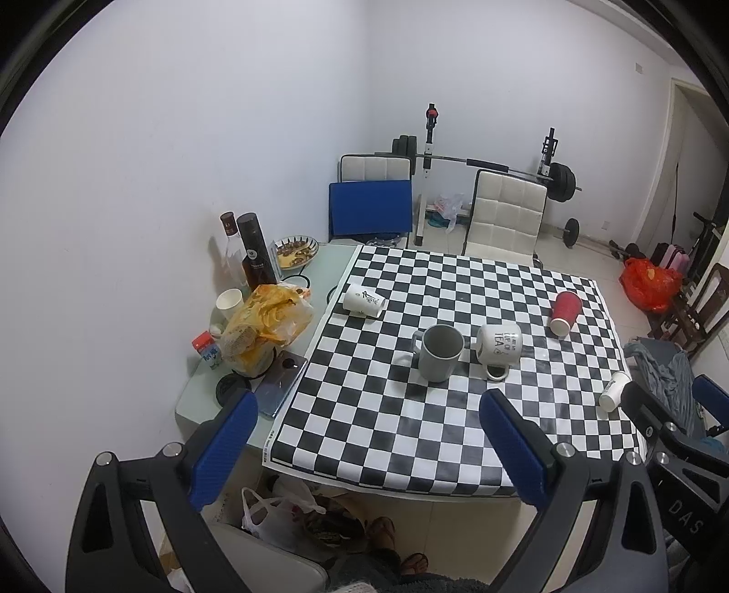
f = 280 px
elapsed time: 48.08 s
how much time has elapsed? 48.08 s
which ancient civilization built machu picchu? the inca
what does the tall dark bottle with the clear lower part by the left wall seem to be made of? glass
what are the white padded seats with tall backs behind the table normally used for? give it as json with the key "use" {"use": "sitting on"}
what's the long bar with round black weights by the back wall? a barbell
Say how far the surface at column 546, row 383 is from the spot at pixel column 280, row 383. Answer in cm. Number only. 61.8
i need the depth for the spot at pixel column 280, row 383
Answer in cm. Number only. 58.3
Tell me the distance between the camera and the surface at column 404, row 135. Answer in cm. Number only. 185.0
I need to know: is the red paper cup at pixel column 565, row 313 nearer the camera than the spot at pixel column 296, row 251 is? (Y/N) Y.
